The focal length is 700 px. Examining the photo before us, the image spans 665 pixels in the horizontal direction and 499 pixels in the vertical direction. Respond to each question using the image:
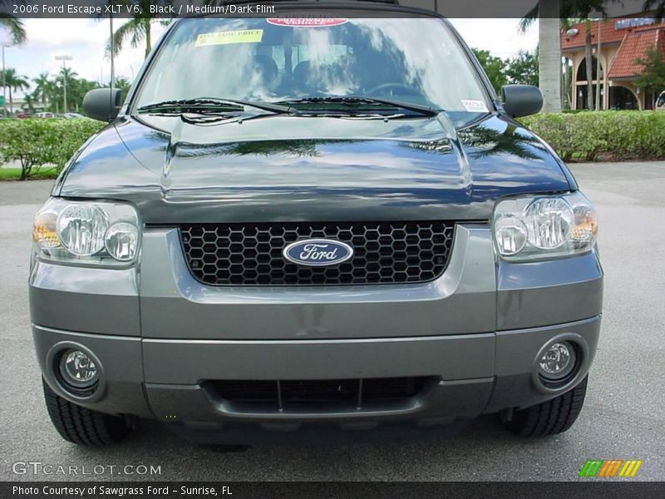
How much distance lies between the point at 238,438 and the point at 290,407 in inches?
8.9

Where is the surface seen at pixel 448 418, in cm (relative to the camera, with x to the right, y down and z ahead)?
(38, 55, 231)

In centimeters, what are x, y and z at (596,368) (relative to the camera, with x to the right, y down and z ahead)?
(144, 65, 384)

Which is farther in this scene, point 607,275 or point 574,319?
point 607,275

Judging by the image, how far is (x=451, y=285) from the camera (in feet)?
7.14

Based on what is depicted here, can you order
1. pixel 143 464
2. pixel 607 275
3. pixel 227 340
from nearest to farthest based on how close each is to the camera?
pixel 227 340
pixel 143 464
pixel 607 275

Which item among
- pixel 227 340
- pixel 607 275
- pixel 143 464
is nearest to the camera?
pixel 227 340

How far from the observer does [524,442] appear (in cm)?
291

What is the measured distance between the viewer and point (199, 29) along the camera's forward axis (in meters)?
3.78

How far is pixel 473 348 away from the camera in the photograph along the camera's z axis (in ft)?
7.16

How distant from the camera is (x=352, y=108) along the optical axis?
3.11m

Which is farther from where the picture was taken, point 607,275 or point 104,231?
point 607,275

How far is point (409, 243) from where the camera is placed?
222 cm

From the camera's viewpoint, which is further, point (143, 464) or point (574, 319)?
point (143, 464)

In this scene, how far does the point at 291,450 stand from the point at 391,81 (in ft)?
5.91

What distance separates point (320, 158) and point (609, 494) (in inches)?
62.3

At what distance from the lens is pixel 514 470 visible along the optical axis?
8.82ft

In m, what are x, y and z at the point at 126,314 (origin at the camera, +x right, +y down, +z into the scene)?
(-0.63, 0.20, 2.16)

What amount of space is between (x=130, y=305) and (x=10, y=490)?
975mm

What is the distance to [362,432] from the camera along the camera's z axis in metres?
2.29

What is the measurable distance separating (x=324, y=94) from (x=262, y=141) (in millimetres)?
849

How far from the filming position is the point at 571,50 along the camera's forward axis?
173 ft

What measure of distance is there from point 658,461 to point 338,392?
54.8 inches
